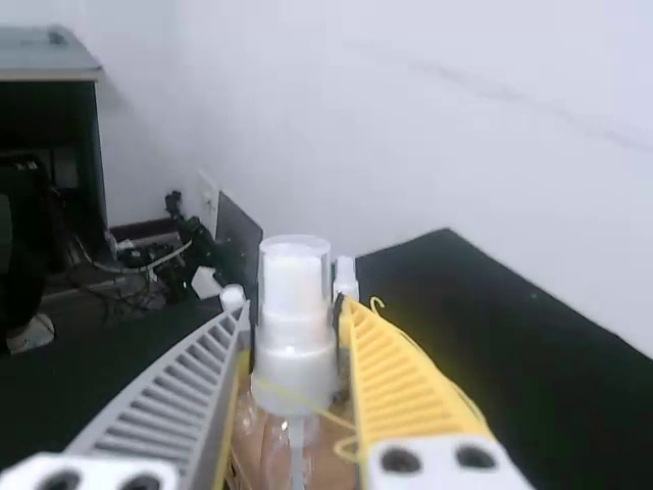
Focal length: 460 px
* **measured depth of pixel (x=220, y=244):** 1.6 m
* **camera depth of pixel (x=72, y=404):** 0.4 m
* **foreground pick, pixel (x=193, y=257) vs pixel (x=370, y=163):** pixel (x=370, y=163)
